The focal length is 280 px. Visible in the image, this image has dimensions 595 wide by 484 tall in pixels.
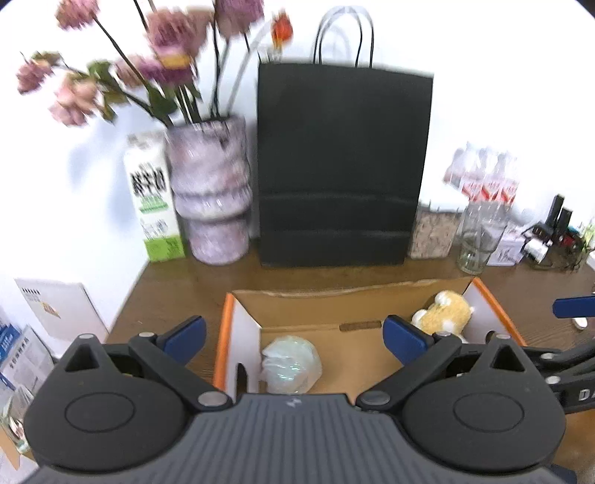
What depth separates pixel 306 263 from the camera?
474mm

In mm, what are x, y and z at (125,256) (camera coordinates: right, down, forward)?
(-426, 19, 605)

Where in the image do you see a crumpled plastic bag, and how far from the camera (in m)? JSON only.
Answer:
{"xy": [292, 365], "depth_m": 0.250}

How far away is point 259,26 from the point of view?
355 mm

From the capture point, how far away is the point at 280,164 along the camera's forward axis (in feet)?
1.281

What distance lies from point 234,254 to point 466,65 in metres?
0.586

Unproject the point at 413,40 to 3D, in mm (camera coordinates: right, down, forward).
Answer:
(215, -378, 363)

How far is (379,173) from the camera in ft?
1.302

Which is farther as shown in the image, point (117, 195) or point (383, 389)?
point (117, 195)

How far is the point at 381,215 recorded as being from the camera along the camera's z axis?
0.434 metres

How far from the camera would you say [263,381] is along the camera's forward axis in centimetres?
28.1

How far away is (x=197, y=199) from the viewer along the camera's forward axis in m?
0.396

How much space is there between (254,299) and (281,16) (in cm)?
31.8

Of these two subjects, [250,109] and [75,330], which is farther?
[75,330]

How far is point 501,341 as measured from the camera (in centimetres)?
7.6

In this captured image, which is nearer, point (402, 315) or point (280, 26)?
point (280, 26)

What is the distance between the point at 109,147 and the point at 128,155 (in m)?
0.151

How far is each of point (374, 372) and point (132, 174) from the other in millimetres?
461
